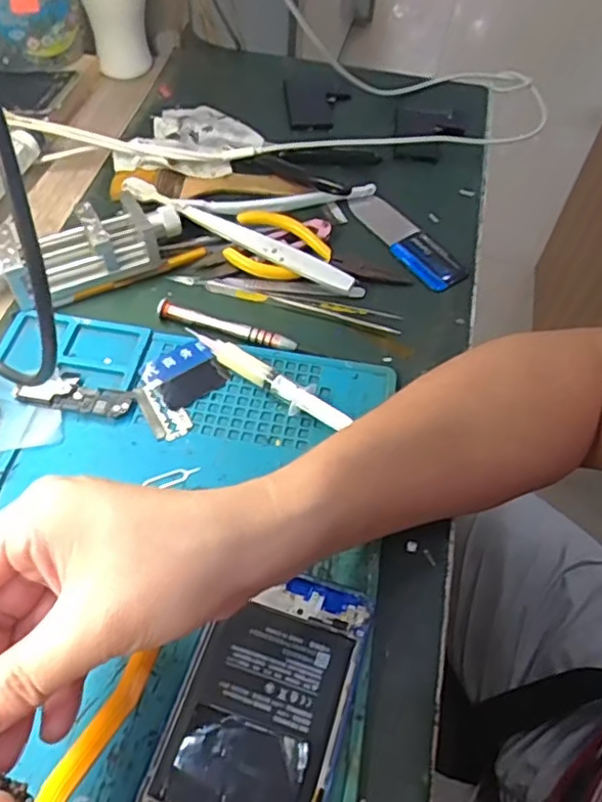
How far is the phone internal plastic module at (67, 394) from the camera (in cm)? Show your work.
Opposite edges: (17, 386), (131, 406)
Real size across the line of sight ~ 6.9 cm
Size in the image = sqrt((131 - 17)**2 + (406 - 386)**2) = 116 px
Focal length ~ 630 px
Depth = focal length * real size / size in the image = 630 * 6.9 / 116 = 37.5 cm
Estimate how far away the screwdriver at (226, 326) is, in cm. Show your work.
Opposite edges: (157, 307), (295, 350)
Real size across the line of sight ~ 9.5 cm
Size in the image = sqrt((295 - 157)**2 + (350 - 307)**2) = 145 px
Depth = focal length * real size / size in the image = 630 * 9.5 / 145 = 41.3 cm
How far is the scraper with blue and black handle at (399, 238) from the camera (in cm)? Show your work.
Opposite edges: (360, 199), (454, 285)
Real size across the line of sight ~ 9.6 cm
Size in the image = sqrt((454 - 360)**2 + (285 - 199)**2) = 127 px
Depth = focal length * real size / size in the image = 630 * 9.6 / 127 = 47.6 cm
